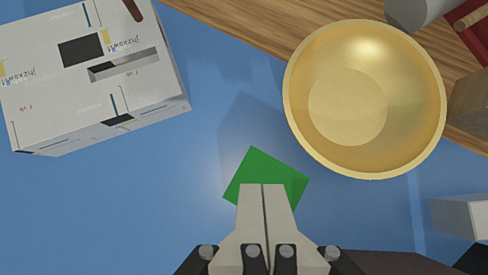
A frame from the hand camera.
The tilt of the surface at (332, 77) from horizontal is 0 deg.
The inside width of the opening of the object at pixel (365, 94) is 9 centimetres.
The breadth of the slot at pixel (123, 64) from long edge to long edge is 1 centimetre.
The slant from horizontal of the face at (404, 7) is 90 deg.
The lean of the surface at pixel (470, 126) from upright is 0 deg.
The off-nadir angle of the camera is 9 deg.
